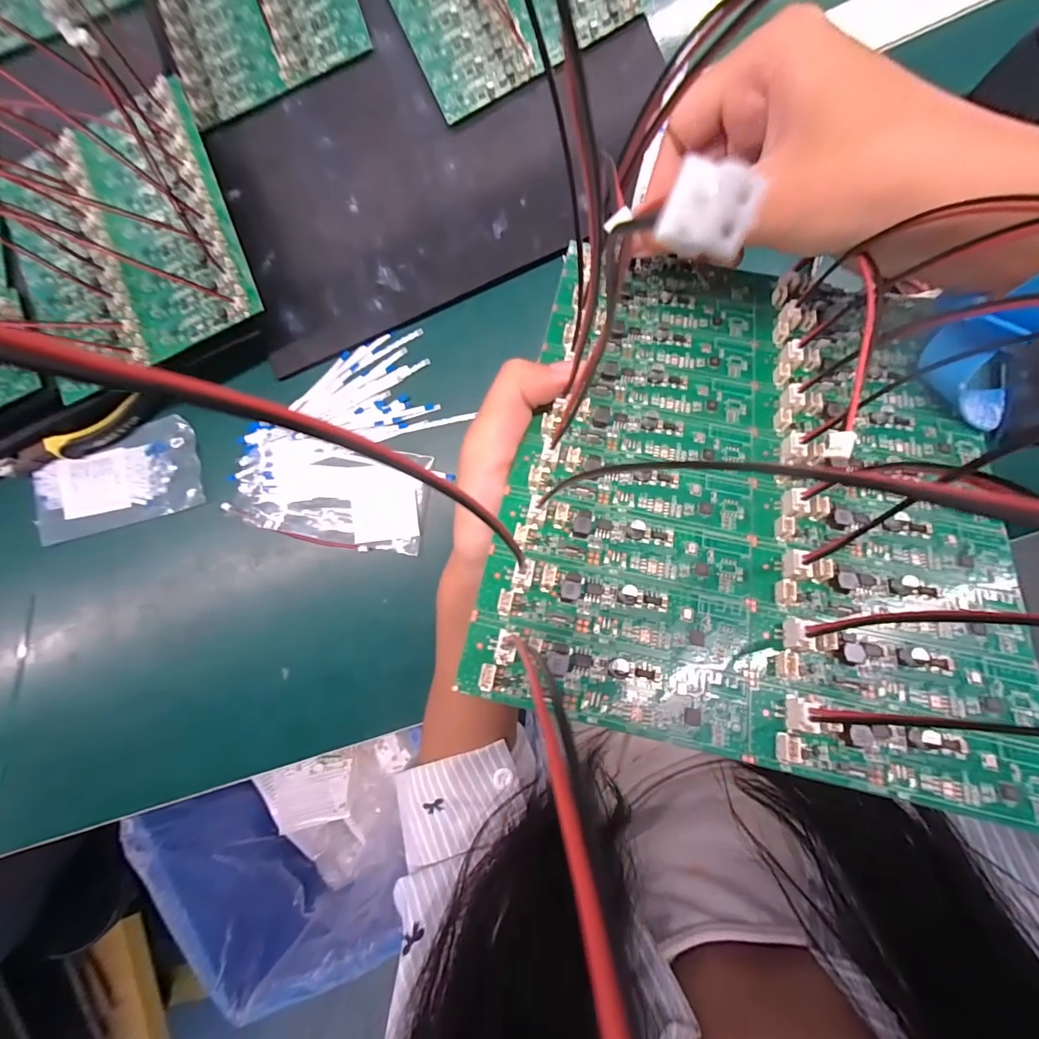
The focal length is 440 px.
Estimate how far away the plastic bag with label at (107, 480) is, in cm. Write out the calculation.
Edges: (34, 501), (199, 457)
Real span ≈ 14.8 cm
Apparent span = √((199 - 34)² + (501 - 457)²) = 171 px
Distance from the camera = focal length · real span / apparent span = 440 · 14.8 / 171 = 38.1 cm
